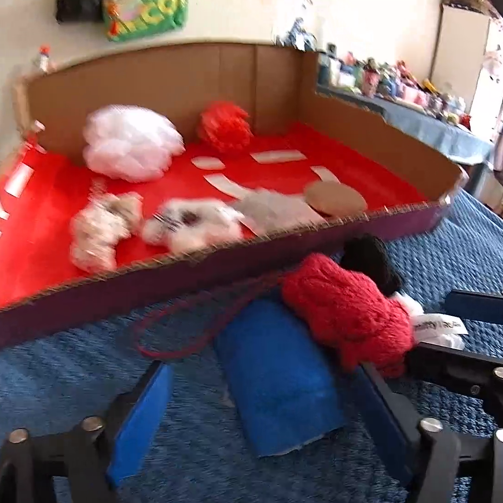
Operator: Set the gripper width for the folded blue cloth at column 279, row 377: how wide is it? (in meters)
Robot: Around 0.046 m, I'd say.
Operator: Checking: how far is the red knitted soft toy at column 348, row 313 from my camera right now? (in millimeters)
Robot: Looks like 119 mm.
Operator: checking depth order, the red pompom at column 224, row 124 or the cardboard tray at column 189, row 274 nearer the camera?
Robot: The cardboard tray is in front.
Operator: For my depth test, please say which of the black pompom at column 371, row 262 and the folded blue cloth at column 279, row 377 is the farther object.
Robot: The black pompom is farther.
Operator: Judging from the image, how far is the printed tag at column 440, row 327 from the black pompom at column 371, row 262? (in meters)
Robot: Around 0.052 m.
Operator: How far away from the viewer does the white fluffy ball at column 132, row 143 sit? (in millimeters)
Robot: It's about 209 mm away.
